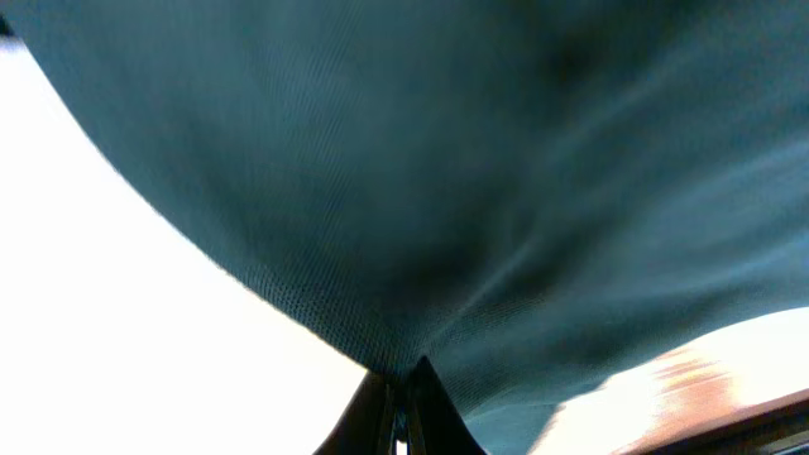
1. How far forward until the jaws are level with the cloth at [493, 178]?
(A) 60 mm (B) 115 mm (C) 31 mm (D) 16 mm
A
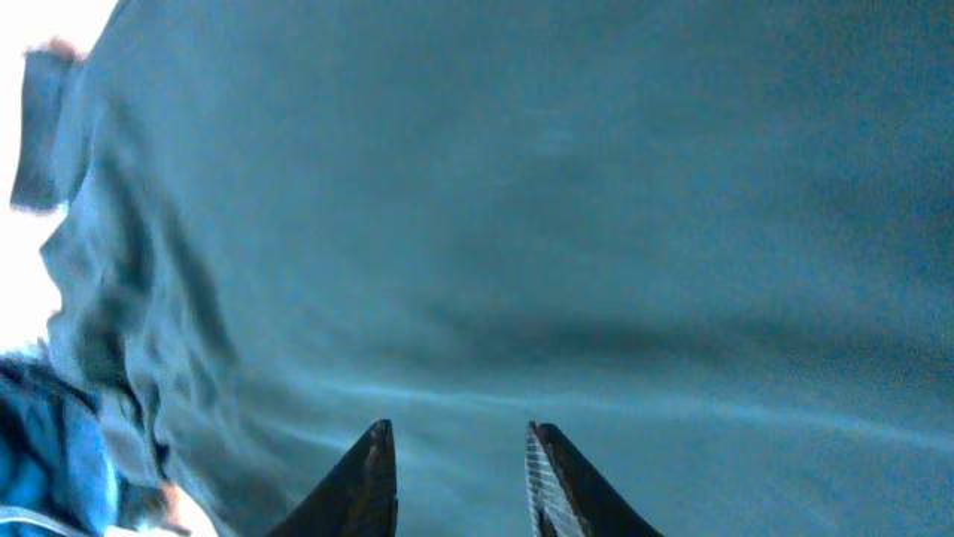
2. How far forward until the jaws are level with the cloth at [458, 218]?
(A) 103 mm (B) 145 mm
A
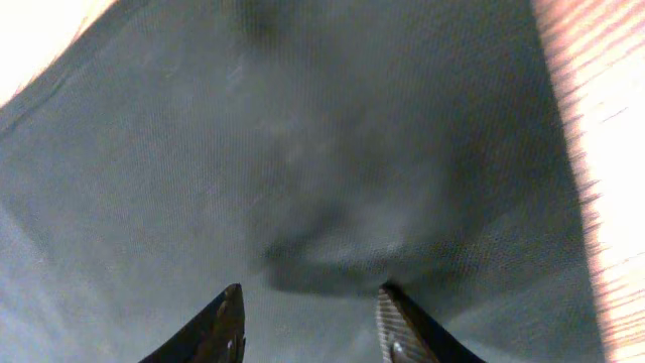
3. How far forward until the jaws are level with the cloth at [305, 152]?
11 mm
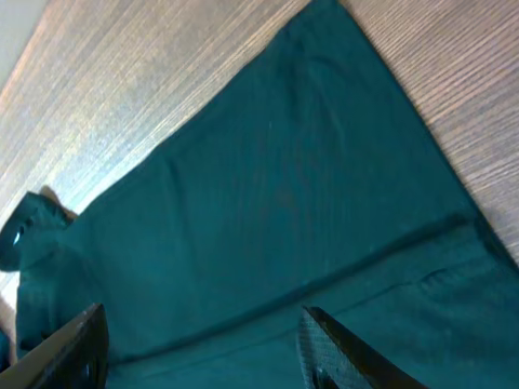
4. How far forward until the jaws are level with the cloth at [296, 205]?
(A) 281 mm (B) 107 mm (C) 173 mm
C
